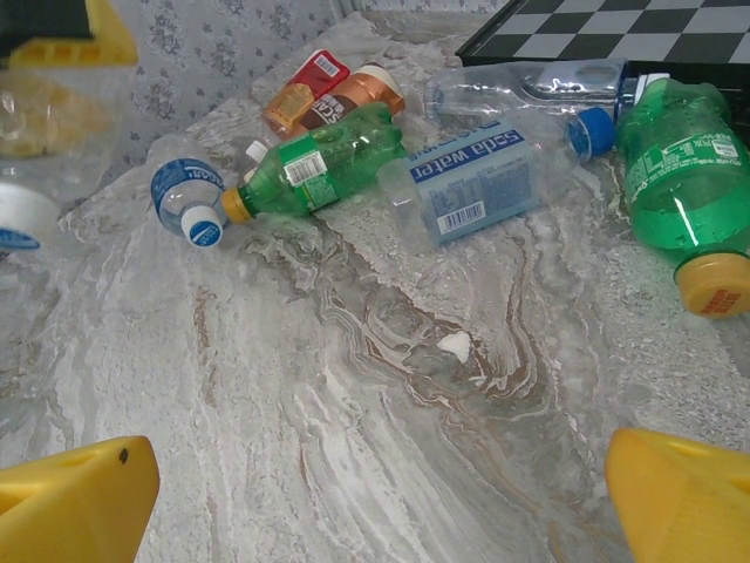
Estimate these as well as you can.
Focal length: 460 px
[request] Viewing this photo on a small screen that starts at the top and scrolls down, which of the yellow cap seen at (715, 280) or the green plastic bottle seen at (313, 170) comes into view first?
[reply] The green plastic bottle
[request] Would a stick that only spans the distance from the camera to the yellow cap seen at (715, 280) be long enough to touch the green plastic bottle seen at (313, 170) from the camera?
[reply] No
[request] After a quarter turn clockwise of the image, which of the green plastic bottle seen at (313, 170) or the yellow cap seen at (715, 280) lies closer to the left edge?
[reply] The yellow cap
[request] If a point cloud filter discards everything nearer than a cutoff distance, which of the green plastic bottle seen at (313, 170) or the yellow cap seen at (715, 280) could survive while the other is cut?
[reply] The green plastic bottle
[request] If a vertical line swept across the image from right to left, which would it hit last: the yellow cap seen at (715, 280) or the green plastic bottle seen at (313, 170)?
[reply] The green plastic bottle
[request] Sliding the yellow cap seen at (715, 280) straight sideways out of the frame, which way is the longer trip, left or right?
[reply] Left
